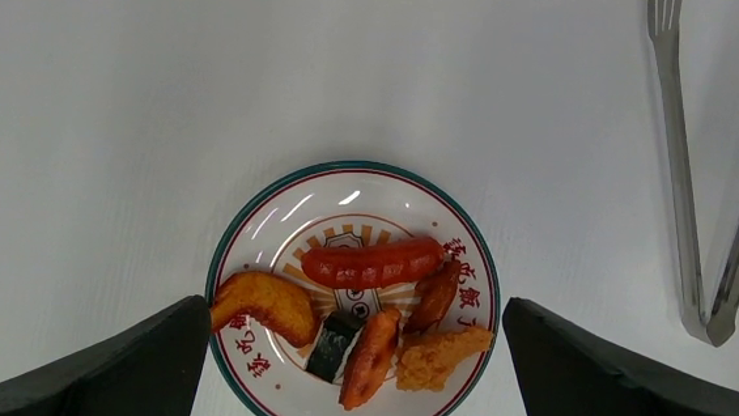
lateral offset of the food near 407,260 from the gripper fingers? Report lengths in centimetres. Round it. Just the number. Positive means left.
-3
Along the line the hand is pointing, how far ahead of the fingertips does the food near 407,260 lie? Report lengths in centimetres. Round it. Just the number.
13
